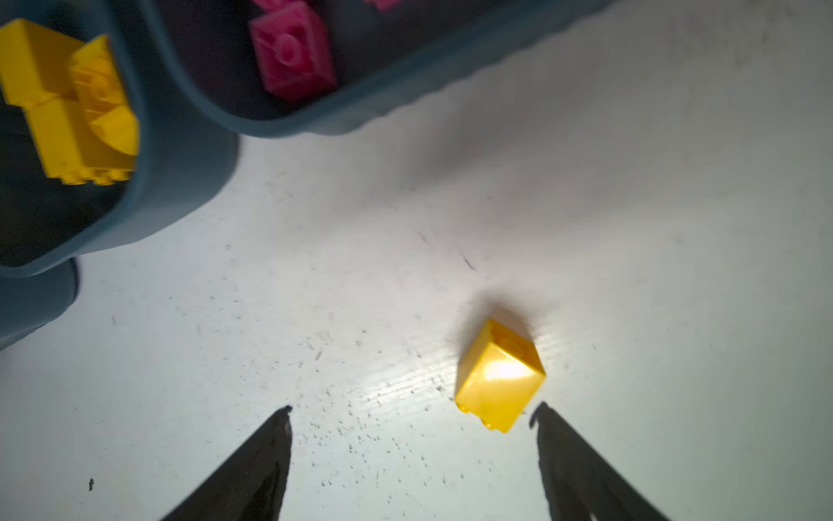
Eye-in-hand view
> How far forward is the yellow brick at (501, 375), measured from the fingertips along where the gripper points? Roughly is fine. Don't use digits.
forty-four millimetres
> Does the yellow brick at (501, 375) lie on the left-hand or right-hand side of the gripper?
right
